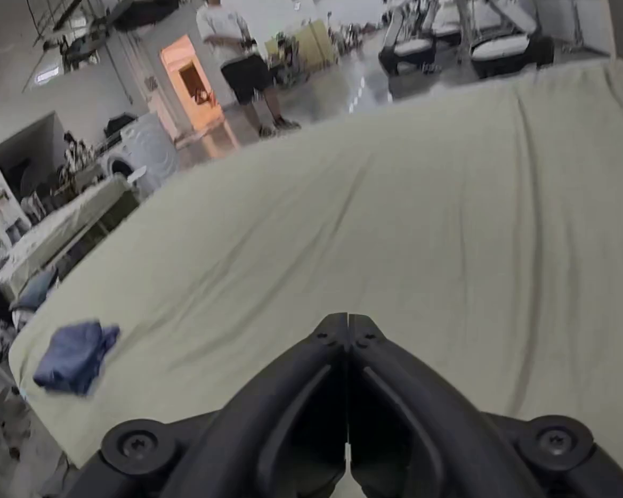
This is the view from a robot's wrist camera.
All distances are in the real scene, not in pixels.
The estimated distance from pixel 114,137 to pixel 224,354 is 2854 mm.
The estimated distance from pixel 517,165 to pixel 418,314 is 311 mm.
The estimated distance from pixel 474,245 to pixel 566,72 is 782 mm.
